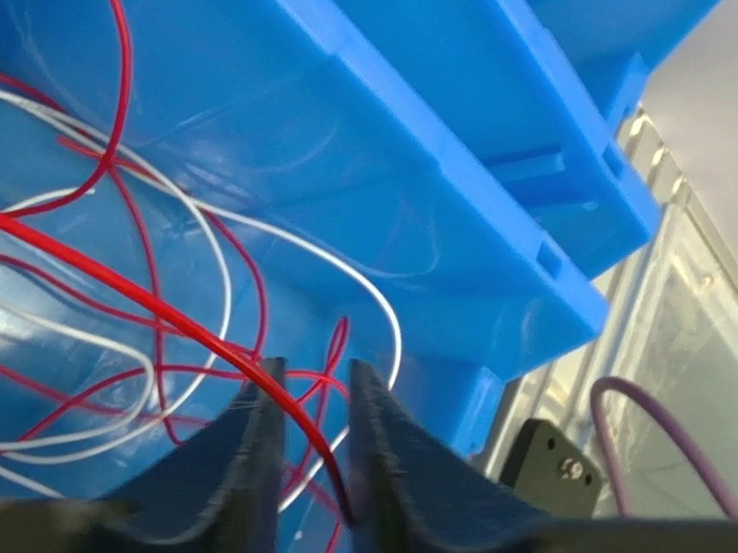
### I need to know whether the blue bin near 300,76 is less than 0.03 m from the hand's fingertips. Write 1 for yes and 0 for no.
0

